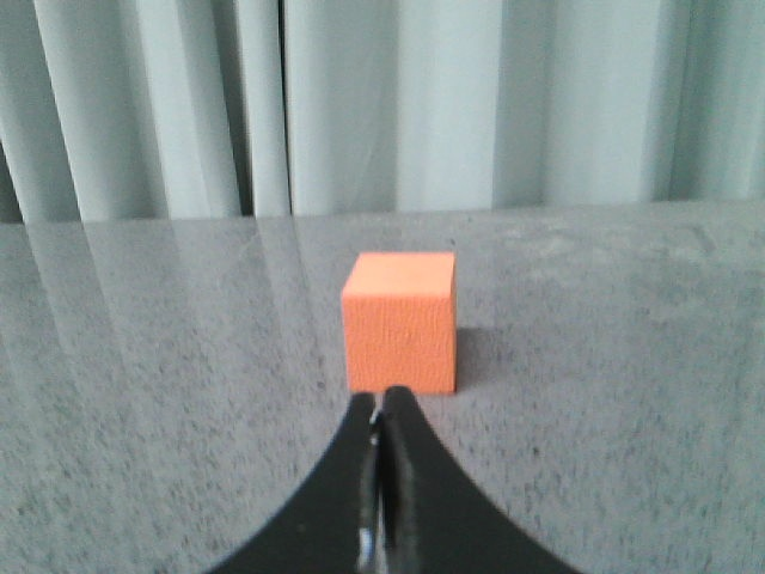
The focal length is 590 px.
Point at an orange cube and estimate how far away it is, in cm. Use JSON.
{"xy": [399, 301], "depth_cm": 30.9}
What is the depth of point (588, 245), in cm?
53.1
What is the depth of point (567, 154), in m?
0.646
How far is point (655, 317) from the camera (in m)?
0.396
